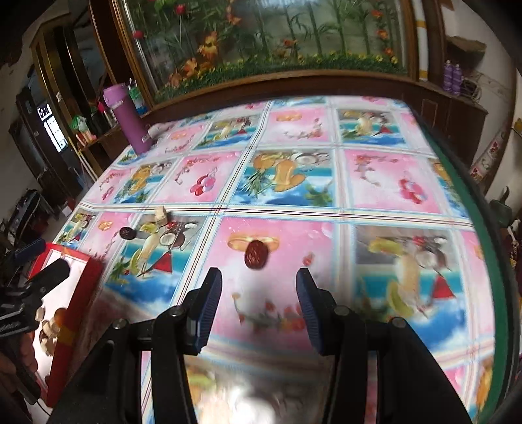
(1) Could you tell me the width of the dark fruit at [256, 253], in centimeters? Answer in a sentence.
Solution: A grasp on the dark fruit at [256, 253] requires a jaw opening of about 2.2 cm.
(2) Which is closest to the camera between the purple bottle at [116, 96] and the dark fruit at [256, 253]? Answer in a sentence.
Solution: Between the purple bottle at [116, 96] and the dark fruit at [256, 253], the one closer to the camera is the dark fruit.
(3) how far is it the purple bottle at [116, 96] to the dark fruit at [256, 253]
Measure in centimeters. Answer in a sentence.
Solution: In the real scene, the purple bottle at [116, 96] and the dark fruit at [256, 253] are separated by 51.7 cm, point to point.
